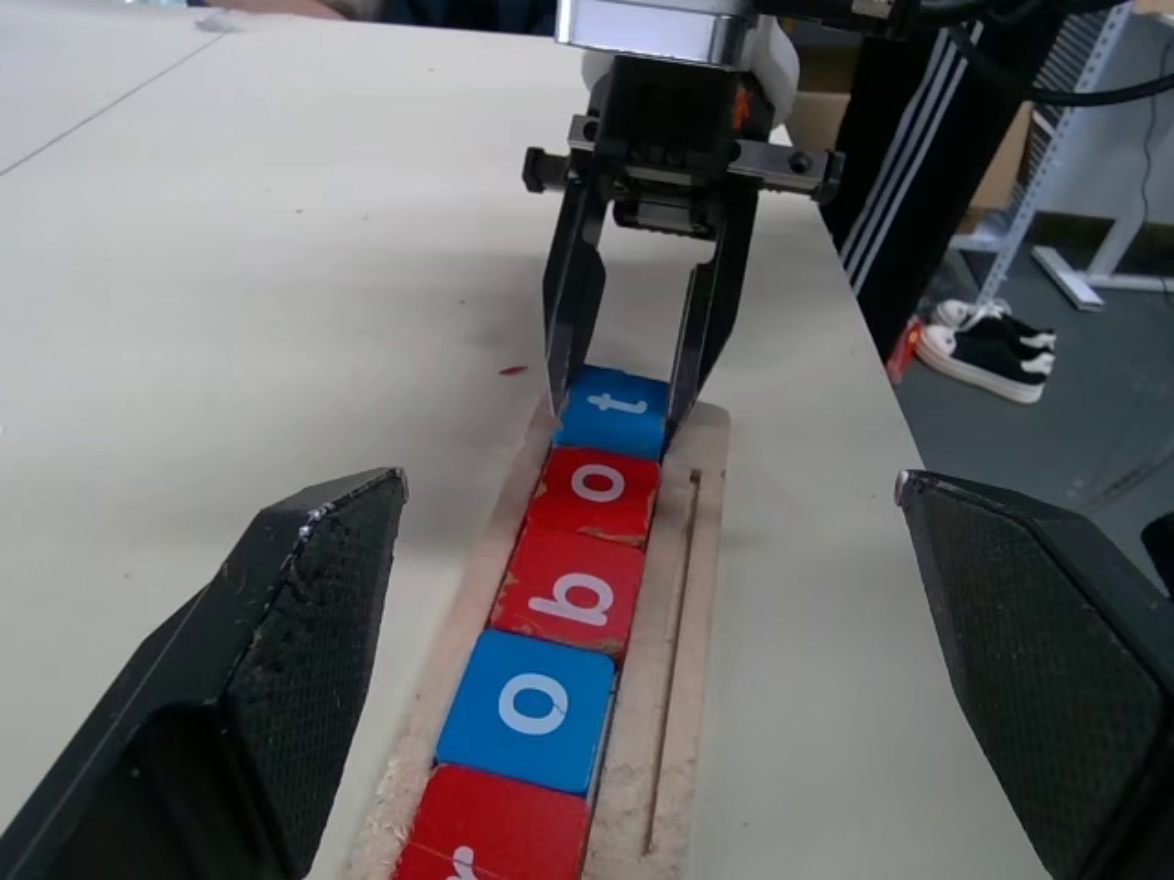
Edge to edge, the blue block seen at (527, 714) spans 3 centimeters.
